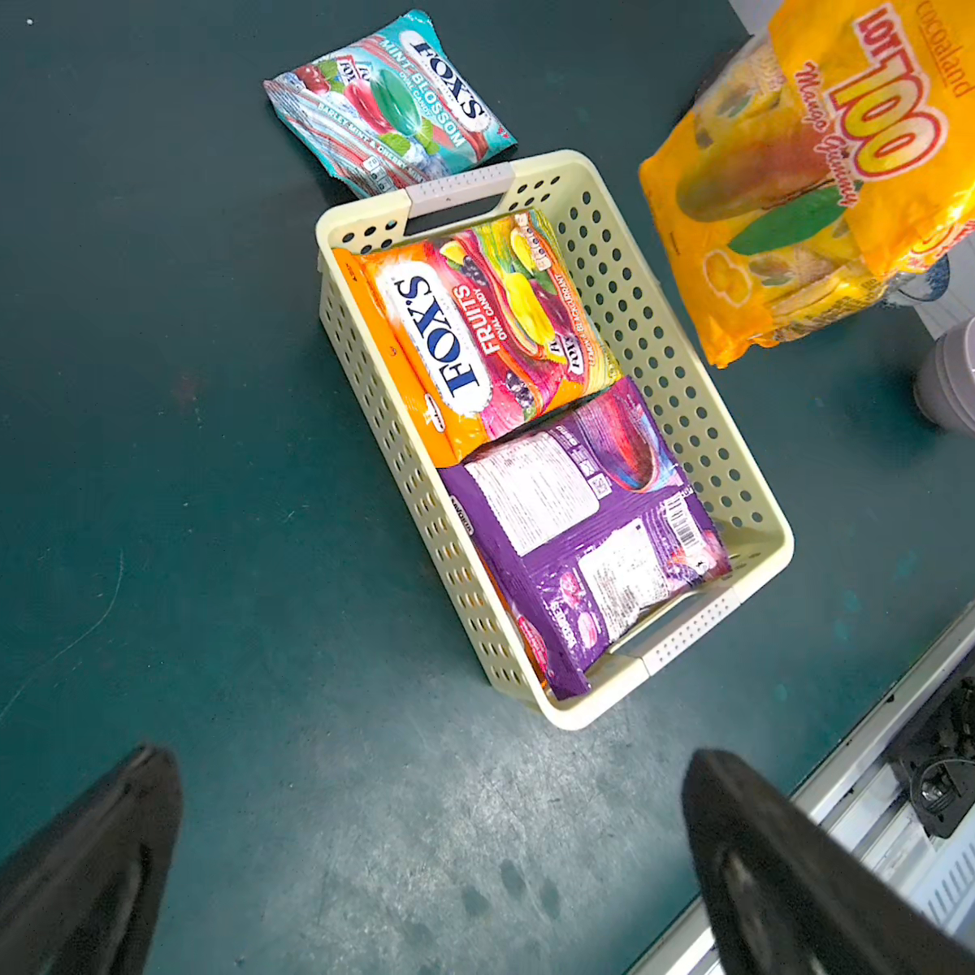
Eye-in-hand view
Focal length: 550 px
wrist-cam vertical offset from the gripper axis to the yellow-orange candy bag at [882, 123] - up by 10.8cm
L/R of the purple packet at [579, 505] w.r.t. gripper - right
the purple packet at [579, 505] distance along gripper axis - 21.0cm
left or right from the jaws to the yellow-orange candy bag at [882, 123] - right
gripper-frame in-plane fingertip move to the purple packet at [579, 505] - right by 8.4cm and down by 7.0cm
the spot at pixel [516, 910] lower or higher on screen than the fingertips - lower
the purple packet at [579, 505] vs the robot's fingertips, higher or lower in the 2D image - higher
